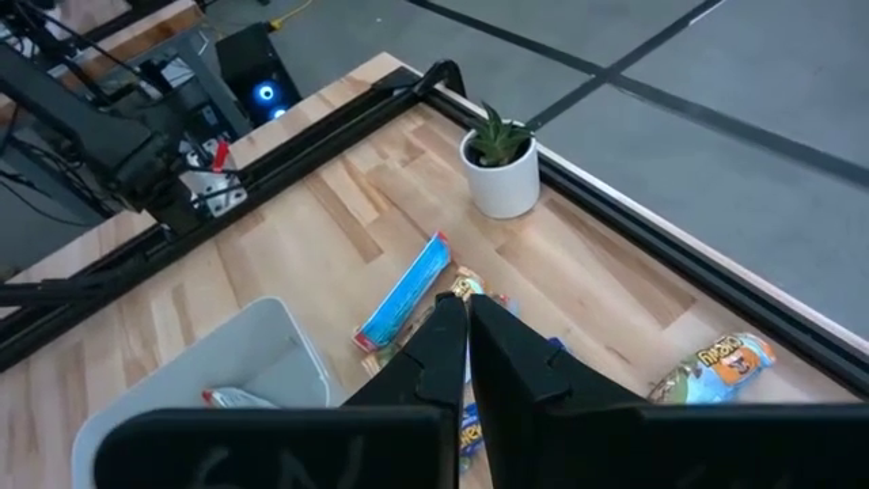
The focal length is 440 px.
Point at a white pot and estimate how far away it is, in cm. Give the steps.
Location: (505, 185)
Edges: (468, 176), (538, 171)
Apparent span = sqrt((538 - 468)**2 + (176 - 171)**2) = 70 px
True span ~ 7.1 cm
Distance from the camera = focal length * true span / apparent span = 440 * 7.1 / 70 = 44.6 cm
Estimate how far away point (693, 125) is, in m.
1.627
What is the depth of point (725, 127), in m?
1.581
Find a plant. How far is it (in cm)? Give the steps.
Location: (498, 140)
Edges: (476, 130), (516, 155)
Apparent span = sqrt((516 - 476)**2 + (155 - 130)**2) = 47 px
True span ~ 4.7 cm
Distance from the camera = focal length * true span / apparent span = 440 * 4.7 / 47 = 44.0 cm
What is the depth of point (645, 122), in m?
1.698
